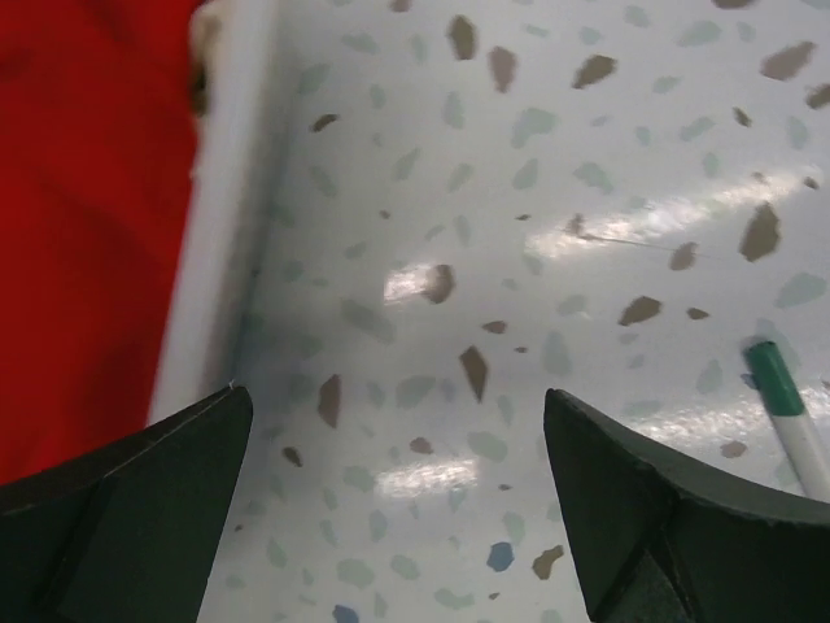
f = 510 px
forward gap from the gripper tips along the tool axis to the green cap: 34 mm.
